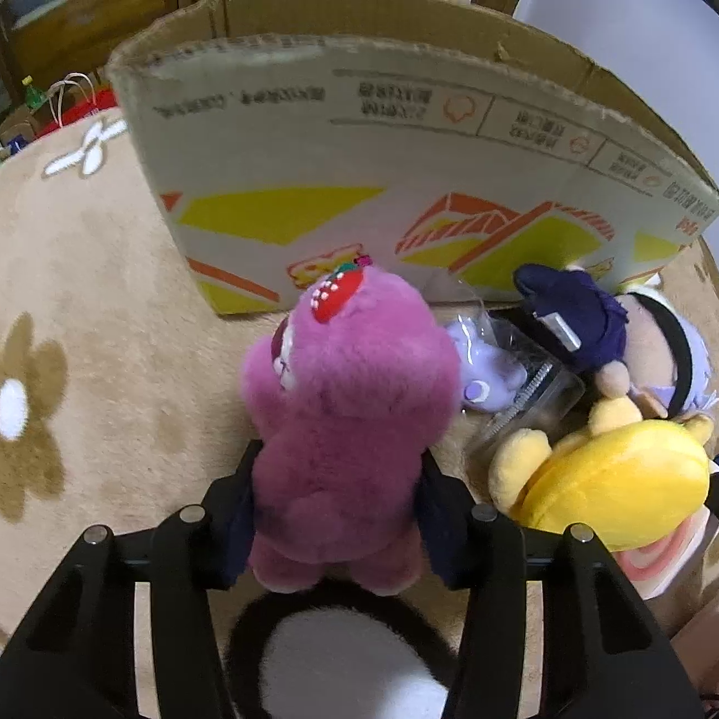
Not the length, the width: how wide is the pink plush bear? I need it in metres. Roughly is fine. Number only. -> 0.06
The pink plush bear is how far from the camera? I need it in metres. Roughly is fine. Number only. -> 0.09
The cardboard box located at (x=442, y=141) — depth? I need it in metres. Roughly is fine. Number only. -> 0.07
